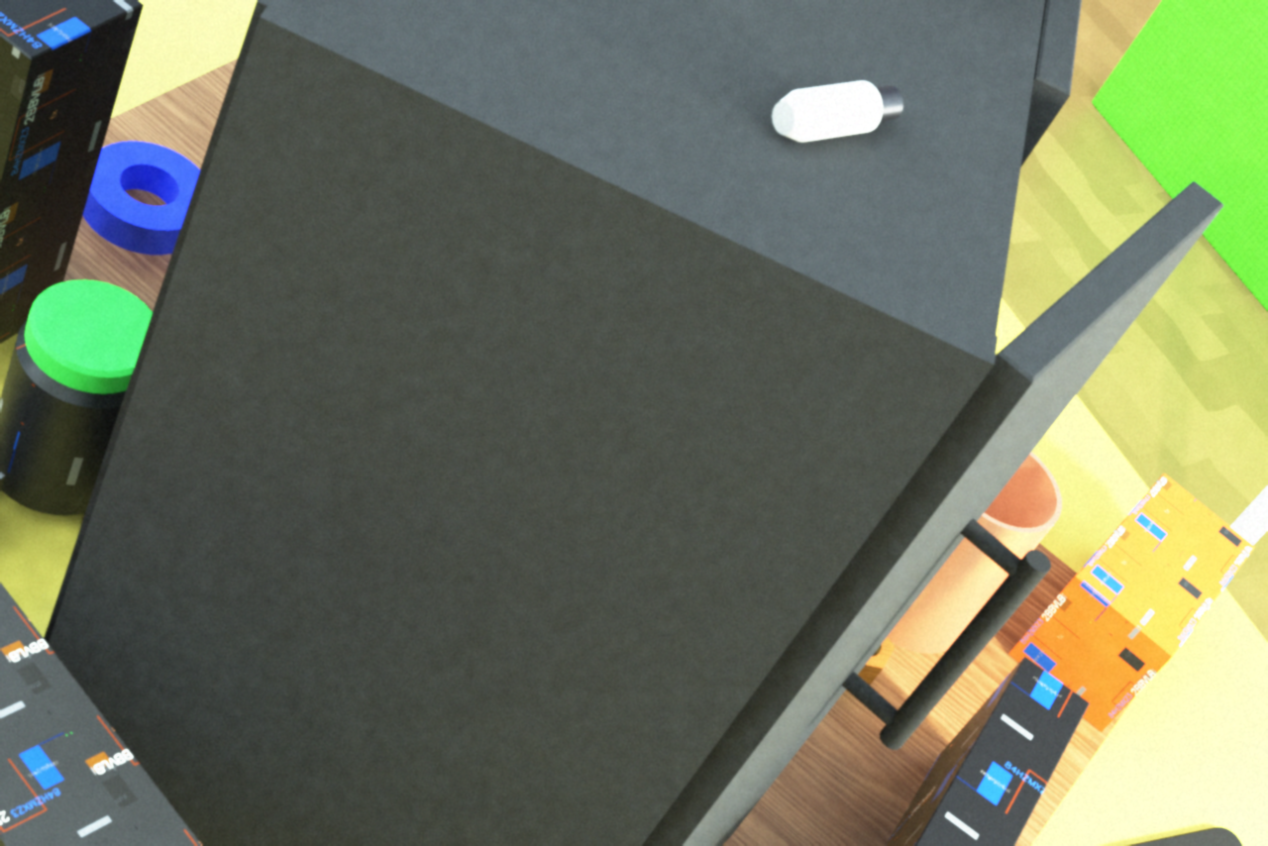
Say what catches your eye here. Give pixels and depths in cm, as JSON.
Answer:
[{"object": "jar", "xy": [66, 392], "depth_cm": 96.5}]

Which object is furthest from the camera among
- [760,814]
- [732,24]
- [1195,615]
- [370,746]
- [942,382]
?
[1195,615]

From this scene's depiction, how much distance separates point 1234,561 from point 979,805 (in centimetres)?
30.1

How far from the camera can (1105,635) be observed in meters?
1.170

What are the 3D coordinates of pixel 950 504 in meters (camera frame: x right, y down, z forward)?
(0.105, 0.027, 0.724)

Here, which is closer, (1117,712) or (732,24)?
(732,24)

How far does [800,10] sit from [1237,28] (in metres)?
2.063

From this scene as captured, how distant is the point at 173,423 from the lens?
2.433 feet

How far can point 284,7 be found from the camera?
2.076 ft

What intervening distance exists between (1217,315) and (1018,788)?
1.735 meters

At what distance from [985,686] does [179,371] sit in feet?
1.968

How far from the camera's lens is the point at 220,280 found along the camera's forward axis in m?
0.695

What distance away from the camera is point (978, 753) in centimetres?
102.4

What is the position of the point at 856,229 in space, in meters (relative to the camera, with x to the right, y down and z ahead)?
(0.068, -0.059, 0.670)

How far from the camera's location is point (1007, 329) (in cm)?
141.6

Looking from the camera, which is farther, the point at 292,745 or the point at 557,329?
the point at 292,745

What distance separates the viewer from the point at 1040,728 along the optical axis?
1.051 meters

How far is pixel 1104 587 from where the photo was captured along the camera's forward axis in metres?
1.166
